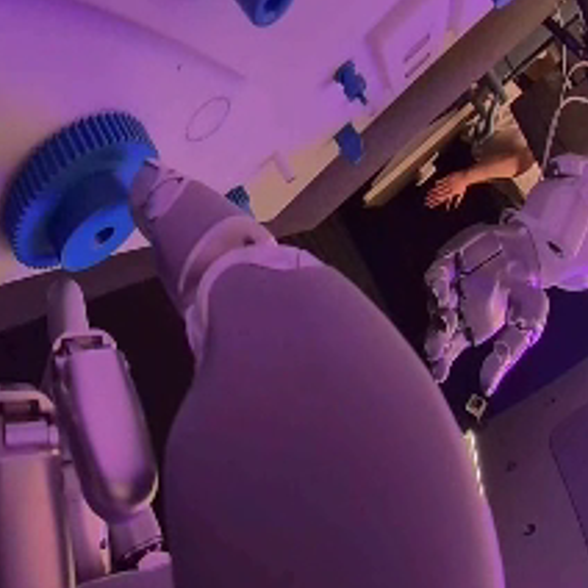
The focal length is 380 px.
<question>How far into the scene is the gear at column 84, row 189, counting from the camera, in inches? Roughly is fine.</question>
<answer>4 inches</answer>
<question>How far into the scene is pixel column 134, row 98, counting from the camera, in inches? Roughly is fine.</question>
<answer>4 inches</answer>
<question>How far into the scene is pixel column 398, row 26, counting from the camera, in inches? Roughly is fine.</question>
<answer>8 inches</answer>
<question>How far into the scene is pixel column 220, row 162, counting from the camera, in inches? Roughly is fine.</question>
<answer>8 inches</answer>
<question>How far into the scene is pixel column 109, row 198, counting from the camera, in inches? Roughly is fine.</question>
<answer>4 inches</answer>
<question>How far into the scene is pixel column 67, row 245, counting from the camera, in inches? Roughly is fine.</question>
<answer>4 inches</answer>
